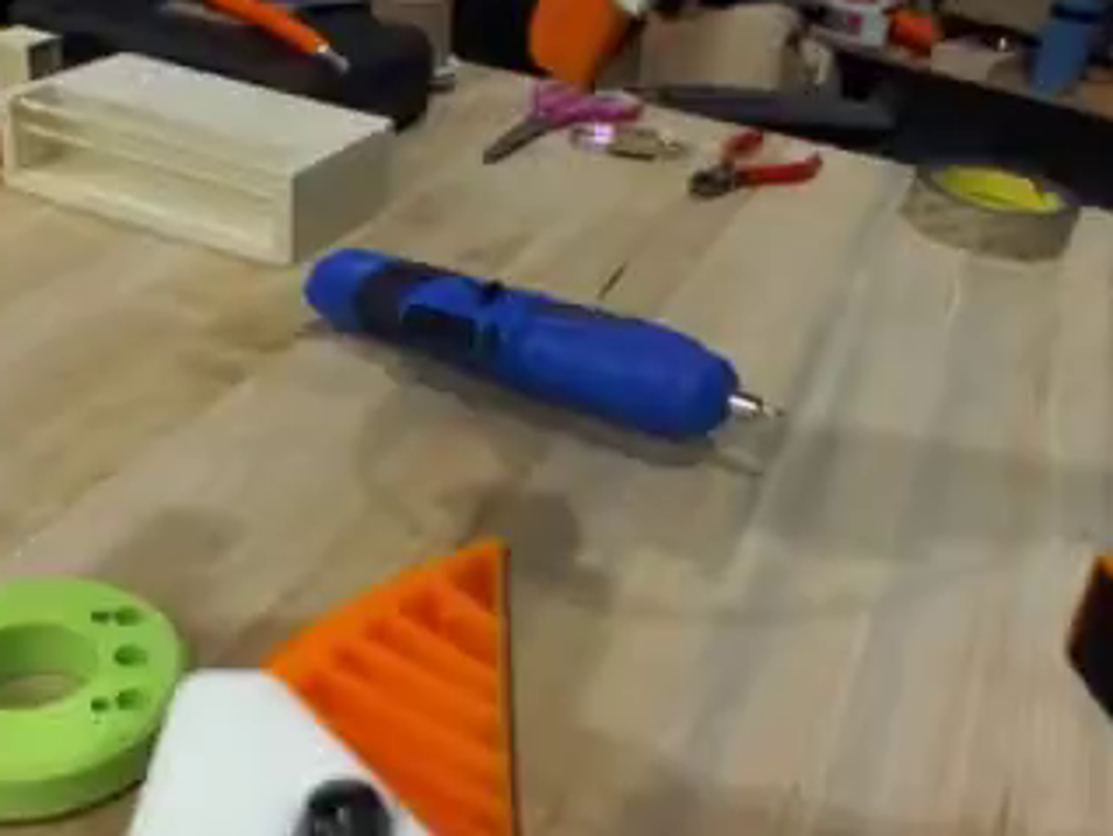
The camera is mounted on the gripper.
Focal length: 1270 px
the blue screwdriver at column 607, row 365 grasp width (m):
0.043
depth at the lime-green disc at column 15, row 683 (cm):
38.7
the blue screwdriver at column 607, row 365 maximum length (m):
0.220
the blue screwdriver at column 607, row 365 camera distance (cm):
54.0
